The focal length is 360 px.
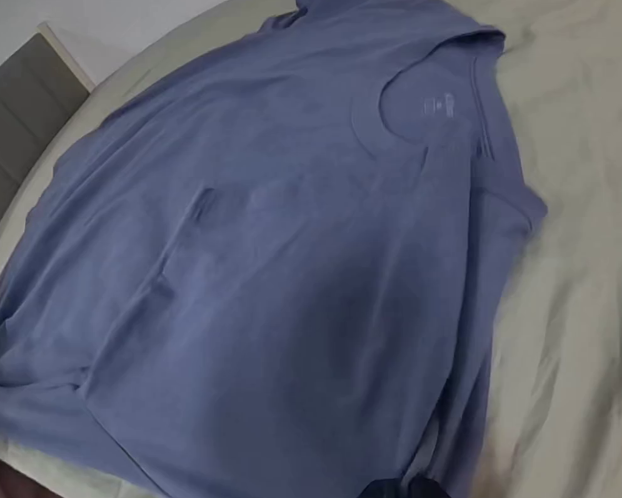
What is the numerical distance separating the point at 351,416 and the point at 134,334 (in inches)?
6.18

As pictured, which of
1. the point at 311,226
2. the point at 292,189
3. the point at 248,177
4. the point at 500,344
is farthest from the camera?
the point at 248,177

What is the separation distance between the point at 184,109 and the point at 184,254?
0.207 metres

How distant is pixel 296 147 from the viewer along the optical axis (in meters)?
0.240

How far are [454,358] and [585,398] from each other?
0.053 m

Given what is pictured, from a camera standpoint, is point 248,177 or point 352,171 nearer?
point 352,171

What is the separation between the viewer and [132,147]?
0.373 meters

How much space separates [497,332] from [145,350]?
19.4 cm

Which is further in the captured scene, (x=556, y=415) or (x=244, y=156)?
(x=244, y=156)

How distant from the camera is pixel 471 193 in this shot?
0.157 meters

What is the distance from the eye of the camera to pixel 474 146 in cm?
17.5

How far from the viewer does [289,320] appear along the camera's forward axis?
159 mm

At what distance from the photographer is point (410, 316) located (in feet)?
0.446

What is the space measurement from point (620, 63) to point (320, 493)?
352 mm

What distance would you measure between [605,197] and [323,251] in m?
0.141

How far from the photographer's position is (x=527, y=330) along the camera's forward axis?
114 millimetres

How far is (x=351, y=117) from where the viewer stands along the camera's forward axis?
0.771 ft

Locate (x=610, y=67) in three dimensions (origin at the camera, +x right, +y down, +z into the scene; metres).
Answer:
(0.209, -0.161, 0.188)

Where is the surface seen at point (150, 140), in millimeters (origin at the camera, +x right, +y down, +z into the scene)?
(-175, -121, 359)

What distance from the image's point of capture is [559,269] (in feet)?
0.393

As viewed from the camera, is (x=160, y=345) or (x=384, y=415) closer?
(x=384, y=415)

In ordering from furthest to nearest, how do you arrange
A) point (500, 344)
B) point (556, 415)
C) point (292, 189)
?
point (292, 189) → point (500, 344) → point (556, 415)

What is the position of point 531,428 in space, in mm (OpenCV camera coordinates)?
(75, 61, 94)
